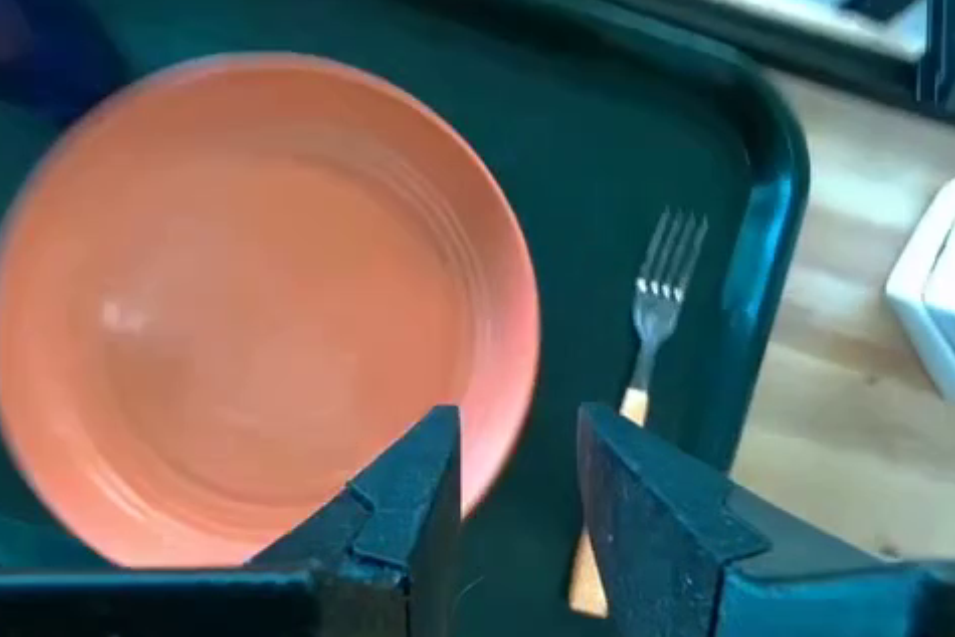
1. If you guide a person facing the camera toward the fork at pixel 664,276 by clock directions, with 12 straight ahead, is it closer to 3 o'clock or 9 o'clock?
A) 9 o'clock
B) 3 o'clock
A) 9 o'clock
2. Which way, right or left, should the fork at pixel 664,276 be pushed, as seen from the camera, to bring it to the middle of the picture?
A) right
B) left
B) left
